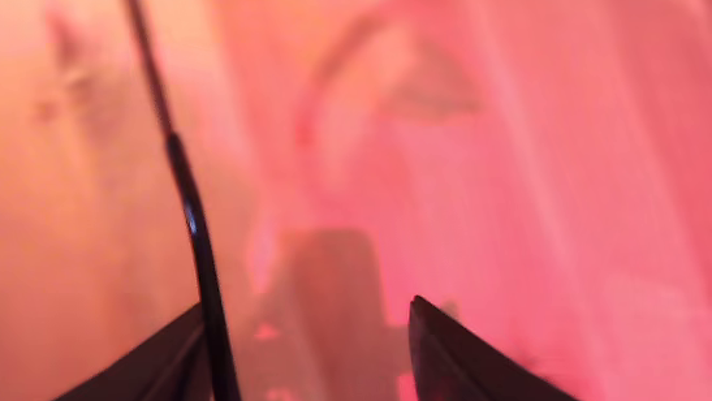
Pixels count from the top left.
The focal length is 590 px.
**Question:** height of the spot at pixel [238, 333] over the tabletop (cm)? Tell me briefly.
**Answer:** The spot at pixel [238, 333] is 0.0 centimetres above the tabletop.

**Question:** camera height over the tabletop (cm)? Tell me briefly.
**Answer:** The lens's height over the tabletop is 17.0 centimetres.

